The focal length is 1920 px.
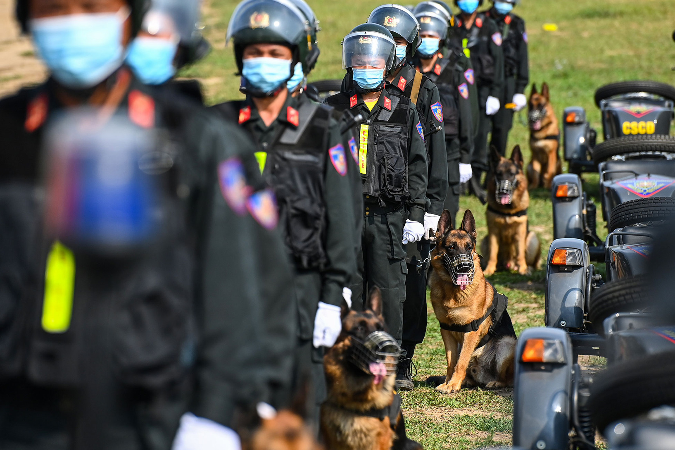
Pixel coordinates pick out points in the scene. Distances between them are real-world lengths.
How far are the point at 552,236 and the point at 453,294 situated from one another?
8470 millimetres

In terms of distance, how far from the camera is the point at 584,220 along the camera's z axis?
18634 mm

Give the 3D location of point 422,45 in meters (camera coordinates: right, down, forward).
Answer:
(0.84, -1.77, 18.90)

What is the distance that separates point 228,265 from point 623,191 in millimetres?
11553

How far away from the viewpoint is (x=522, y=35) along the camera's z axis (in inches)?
1117

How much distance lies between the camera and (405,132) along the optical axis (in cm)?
1318

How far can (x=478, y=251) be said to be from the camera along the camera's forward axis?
22.3m

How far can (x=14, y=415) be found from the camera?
15.3 ft

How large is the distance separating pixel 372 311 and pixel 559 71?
3313 cm

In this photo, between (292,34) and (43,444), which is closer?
(43,444)

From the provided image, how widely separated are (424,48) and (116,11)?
14.2m

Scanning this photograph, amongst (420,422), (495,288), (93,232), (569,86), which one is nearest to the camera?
(93,232)

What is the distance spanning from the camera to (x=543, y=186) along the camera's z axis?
2805cm

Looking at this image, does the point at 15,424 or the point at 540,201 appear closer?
the point at 15,424

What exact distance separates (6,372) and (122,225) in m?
0.70

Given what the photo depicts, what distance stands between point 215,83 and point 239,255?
1502 inches

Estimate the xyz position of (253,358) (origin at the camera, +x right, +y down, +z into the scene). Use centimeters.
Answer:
(-21, 34, 487)

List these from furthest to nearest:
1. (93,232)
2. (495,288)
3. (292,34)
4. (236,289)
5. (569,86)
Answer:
(569,86)
(495,288)
(292,34)
(236,289)
(93,232)

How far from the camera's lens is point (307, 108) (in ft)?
28.6

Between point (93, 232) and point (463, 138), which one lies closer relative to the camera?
point (93, 232)

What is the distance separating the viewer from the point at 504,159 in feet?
71.4

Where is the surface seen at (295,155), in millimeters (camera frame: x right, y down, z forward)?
(-184, -301, 8314)

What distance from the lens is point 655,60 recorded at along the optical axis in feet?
142
